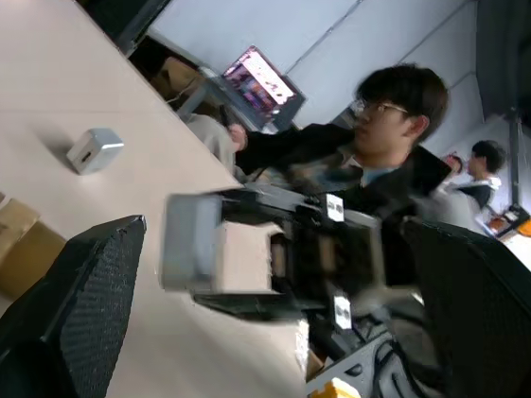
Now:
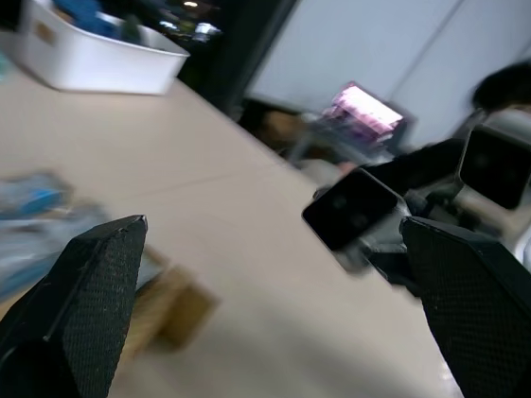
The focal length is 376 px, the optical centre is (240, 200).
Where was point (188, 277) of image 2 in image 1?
[26, 224]
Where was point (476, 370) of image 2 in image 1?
on the gripper
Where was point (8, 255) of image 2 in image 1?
out of view
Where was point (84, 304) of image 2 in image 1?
on the gripper
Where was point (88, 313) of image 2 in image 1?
on the gripper
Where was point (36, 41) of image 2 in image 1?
out of view
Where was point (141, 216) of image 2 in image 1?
on the gripper
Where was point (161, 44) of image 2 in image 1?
out of view
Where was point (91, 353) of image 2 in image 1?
on the gripper
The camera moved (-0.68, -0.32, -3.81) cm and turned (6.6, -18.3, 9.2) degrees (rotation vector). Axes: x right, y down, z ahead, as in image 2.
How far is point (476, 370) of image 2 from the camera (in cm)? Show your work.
In image 1: it moves with the camera, so can't triangulate
Depth ≈ 7.0 cm
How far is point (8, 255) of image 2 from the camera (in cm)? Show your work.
In image 1: out of view, so can't triangulate
Depth ≈ 19.0 cm
